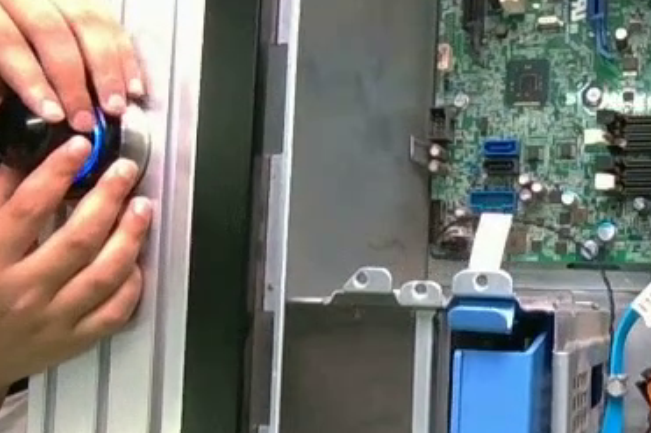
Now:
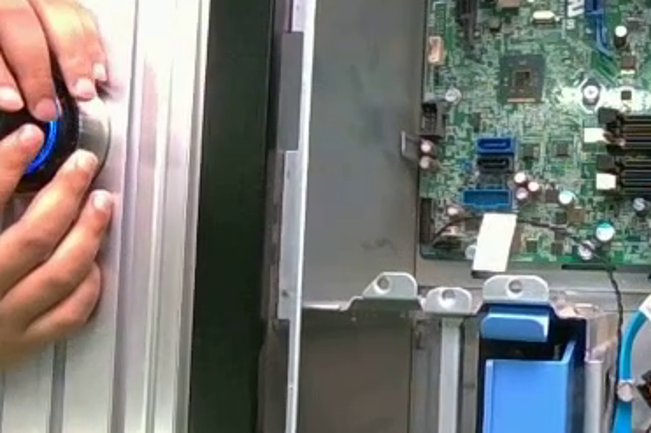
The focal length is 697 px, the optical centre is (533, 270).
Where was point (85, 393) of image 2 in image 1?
[126, 389]
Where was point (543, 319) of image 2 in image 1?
[507, 312]
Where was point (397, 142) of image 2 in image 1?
[406, 147]
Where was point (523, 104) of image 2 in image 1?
[529, 107]
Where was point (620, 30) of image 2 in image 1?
[620, 33]
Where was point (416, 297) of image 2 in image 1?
[391, 290]
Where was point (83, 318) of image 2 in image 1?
[125, 317]
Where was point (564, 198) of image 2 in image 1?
[566, 199]
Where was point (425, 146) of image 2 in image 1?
[434, 150]
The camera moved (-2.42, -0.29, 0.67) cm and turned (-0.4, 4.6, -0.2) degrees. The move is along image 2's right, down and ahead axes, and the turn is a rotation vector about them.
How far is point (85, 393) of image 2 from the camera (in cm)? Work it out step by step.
Same point in image 1: (126, 389)
Lens distortion: too large to triangulate
Depth by eye ≈ 38.0 cm
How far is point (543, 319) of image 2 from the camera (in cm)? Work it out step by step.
Same point in image 1: (507, 312)
Lens distortion: small
Corrected for the turn = (507, 312) rotated by (0.4, -4.6, 0.2) degrees = (451, 307)
Parallax in x = 451 − 543 = -92 px
Pixels from centre = 451 − 533 = -82 px
Depth = (focal length × move right − pixels from centre × move ahead) ÷ parallax = (697 × (-2.42) − (-82) × 0.67) ÷ (-92) = (-1686.74 − (-54.94)) ÷ (-92) = -1631.8 ÷ (-92) = 17.7 cm
